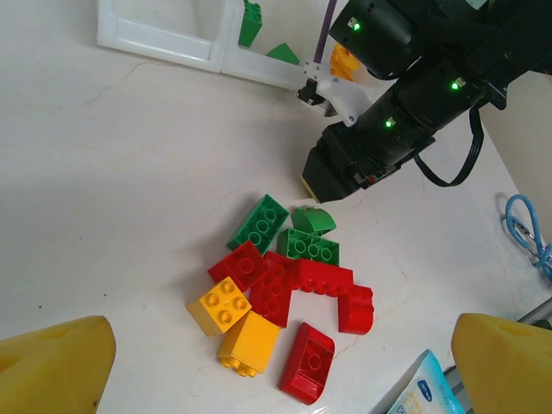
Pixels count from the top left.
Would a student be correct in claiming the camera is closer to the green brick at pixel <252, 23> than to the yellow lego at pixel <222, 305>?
no
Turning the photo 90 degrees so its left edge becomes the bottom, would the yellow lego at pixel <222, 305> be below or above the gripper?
below
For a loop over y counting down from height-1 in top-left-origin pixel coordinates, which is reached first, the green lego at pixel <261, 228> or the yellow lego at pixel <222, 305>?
the yellow lego
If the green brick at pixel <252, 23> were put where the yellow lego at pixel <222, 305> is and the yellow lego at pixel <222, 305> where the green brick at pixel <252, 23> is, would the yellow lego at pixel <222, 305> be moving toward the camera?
no
